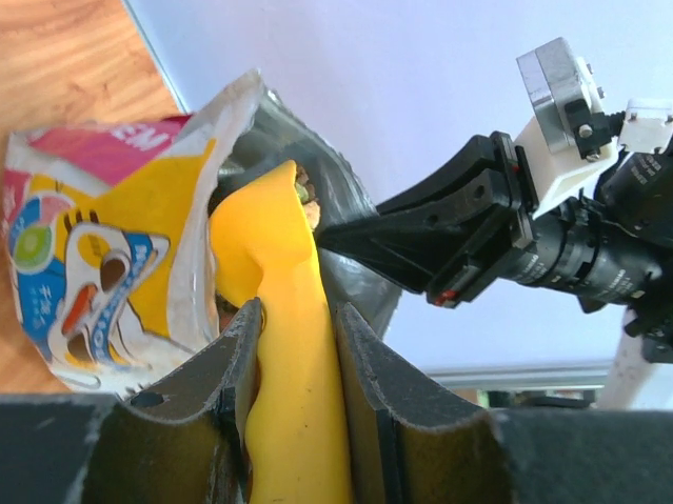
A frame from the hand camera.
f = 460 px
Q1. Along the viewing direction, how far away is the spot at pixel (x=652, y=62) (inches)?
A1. 21.1in.

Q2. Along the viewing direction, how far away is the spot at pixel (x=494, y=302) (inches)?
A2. 31.4in.

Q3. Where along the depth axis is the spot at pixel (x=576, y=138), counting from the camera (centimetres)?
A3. 21.8cm.

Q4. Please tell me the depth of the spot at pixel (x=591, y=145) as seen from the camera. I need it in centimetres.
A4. 21.8cm.

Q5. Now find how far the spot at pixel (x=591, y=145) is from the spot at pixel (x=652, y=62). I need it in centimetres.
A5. 43.2cm.

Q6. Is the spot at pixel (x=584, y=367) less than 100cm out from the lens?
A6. Yep.

